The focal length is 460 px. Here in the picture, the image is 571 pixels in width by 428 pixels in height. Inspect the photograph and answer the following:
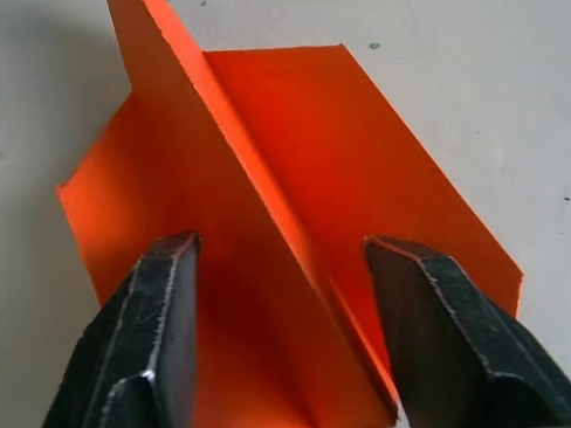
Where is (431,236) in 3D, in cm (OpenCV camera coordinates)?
(3.2, 0.5, 10.2)

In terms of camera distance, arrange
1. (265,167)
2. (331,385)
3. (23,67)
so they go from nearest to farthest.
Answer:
(331,385) < (265,167) < (23,67)

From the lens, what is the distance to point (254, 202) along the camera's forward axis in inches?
3.67

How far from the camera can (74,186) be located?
4.48 inches

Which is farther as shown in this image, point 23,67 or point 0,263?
point 23,67

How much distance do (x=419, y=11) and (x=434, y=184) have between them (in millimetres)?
124

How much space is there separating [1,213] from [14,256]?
0.045ft

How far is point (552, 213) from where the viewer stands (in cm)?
15.9

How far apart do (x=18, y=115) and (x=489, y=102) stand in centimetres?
16.6

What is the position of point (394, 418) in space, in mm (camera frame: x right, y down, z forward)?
(20, 37, 85)

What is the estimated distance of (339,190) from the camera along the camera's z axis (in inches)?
4.43

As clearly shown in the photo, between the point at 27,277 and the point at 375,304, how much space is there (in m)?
0.084

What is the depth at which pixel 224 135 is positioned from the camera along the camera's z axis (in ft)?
0.314

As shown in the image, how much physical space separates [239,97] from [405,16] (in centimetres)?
10.6

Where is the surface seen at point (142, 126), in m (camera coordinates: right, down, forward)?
(-0.039, -0.024, 0.120)

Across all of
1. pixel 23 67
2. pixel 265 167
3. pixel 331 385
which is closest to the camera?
pixel 331 385

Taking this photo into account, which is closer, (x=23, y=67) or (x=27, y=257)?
(x=27, y=257)

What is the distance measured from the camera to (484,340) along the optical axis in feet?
0.214

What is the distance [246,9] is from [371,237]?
0.115 metres

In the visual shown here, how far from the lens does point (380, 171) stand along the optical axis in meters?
0.109

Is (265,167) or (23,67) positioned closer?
(265,167)

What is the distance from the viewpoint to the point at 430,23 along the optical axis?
0.631ft

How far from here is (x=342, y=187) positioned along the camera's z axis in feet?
0.369
